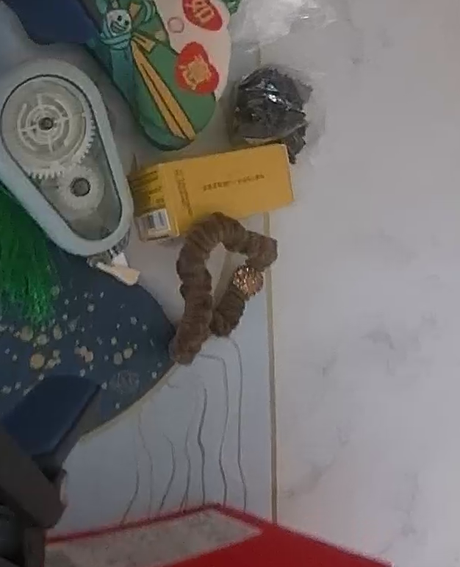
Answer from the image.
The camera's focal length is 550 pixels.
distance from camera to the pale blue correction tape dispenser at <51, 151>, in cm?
around 19.6 centimeters
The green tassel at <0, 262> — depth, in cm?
around 20.0 centimeters
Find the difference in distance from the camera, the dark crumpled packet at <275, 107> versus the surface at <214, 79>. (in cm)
around 4.0 centimeters
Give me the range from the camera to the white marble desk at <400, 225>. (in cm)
around 36.6 centimeters
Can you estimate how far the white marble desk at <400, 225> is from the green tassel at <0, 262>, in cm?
around 26.8 centimeters
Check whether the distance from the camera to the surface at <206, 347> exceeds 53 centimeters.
no
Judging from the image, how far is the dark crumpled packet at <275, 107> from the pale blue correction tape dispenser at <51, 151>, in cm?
around 11.9 centimeters
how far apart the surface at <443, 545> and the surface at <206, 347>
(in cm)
around 30.7 centimeters
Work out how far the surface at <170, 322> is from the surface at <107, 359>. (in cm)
around 3.6 centimeters
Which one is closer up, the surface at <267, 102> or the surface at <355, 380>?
the surface at <267, 102>
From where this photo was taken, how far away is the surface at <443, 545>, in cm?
around 40.3 centimeters
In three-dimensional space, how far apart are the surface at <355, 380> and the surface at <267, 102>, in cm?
around 17.6 centimeters
